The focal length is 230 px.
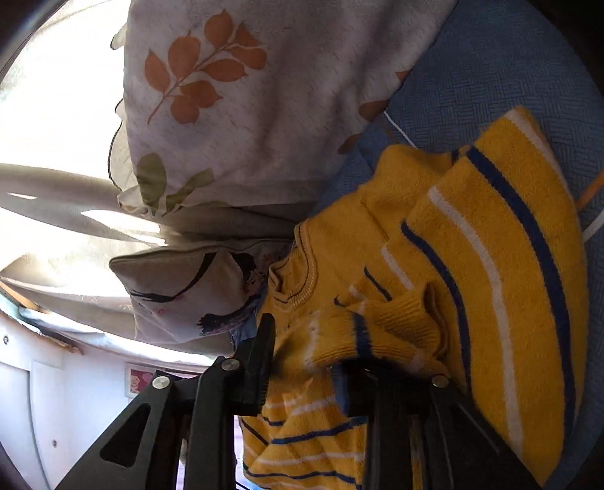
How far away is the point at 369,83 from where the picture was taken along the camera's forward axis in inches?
4.79

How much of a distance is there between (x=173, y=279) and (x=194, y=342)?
0.498 meters

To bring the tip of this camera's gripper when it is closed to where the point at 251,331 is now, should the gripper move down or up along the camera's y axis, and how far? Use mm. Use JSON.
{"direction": "down", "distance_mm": 112}

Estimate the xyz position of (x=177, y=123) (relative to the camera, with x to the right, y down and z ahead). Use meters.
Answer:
(-0.085, -0.096, 0.127)

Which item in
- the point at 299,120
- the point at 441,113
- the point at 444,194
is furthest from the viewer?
the point at 299,120

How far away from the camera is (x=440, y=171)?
80mm

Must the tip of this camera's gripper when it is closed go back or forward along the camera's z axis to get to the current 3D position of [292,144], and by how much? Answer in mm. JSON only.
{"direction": "forward", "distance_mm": 41}

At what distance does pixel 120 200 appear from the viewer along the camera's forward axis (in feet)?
0.661

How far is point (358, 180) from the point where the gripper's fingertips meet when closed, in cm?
11.2

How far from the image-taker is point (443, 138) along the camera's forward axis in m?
0.092

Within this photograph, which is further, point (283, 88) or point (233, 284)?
point (233, 284)

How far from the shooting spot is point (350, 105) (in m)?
0.140

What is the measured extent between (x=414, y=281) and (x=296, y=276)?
0.514 ft

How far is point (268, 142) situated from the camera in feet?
0.534

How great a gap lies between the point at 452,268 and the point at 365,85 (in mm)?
134

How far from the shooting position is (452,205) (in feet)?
0.219

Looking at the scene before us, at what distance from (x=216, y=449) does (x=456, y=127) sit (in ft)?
0.526

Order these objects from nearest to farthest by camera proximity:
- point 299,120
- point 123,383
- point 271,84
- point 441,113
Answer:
point 441,113, point 271,84, point 299,120, point 123,383

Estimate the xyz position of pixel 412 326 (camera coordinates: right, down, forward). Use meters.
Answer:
(0.045, 0.027, 0.082)

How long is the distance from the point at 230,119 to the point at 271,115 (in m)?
0.029

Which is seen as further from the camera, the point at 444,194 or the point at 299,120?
the point at 299,120

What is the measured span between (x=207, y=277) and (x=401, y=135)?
0.934 ft

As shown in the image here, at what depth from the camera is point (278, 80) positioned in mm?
114

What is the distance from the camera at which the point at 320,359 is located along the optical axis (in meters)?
0.078

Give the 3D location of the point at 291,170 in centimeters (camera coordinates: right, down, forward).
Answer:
(-0.6, -8.2, 20.2)

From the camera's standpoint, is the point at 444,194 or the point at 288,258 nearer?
the point at 444,194

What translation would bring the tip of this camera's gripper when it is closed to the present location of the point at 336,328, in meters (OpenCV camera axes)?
(0.013, -0.010, -0.044)
